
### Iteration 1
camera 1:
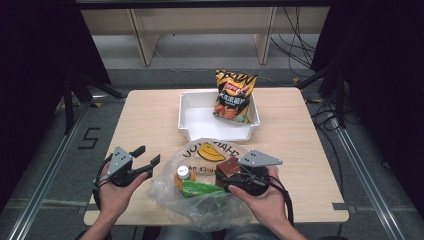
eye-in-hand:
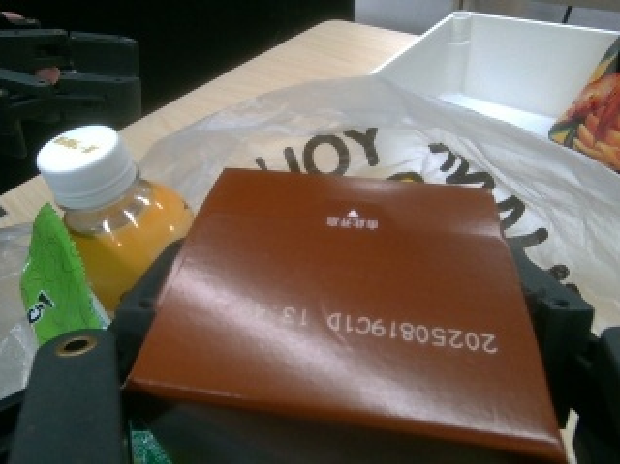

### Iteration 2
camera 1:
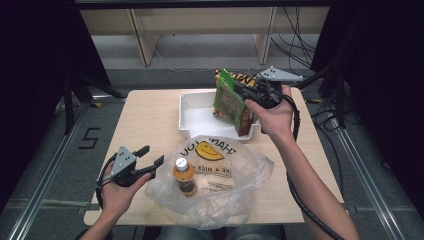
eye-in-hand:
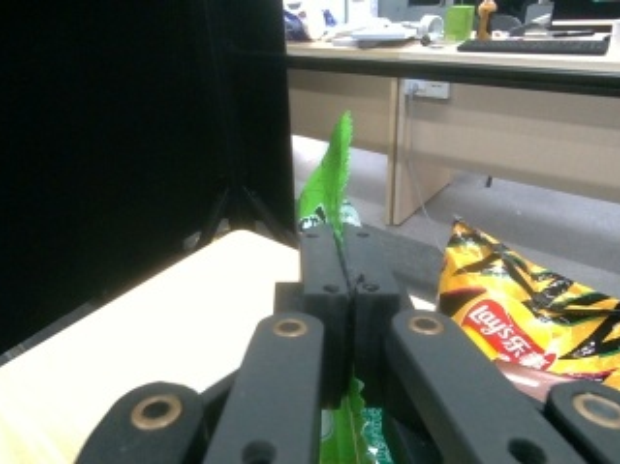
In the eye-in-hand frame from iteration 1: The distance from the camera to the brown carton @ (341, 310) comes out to 2.8 inches.
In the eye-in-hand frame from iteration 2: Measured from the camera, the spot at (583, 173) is 52.0 inches away.
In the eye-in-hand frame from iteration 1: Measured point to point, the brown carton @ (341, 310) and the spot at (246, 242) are 0.9 inches apart.
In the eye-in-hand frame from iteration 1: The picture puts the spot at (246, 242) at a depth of 3.2 inches.
